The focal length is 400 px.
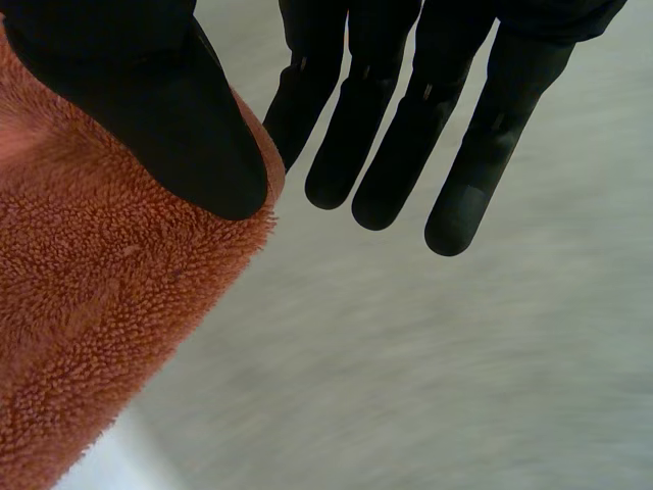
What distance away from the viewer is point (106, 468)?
1.457 feet

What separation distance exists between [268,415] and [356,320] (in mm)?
166

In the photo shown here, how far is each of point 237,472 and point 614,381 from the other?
0.476 meters

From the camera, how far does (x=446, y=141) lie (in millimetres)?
520

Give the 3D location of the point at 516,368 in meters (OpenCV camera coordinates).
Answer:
(0.240, 0.156, 0.494)

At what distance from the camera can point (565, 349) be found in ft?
1.599

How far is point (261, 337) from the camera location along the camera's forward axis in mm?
521

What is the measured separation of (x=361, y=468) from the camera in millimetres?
505

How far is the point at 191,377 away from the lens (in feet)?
1.677

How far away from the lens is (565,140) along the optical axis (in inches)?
19.52

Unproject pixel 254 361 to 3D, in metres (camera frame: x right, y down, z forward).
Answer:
(-0.088, 0.155, 0.518)

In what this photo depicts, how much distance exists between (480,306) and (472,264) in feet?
0.174

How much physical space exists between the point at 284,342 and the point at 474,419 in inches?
10.10

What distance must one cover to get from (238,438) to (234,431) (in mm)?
10

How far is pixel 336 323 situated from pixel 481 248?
20.6 centimetres

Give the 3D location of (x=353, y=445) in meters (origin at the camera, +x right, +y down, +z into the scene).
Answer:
(0.039, 0.259, 0.508)

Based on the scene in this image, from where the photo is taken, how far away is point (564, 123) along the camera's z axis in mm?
496

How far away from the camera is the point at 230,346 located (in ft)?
1.700
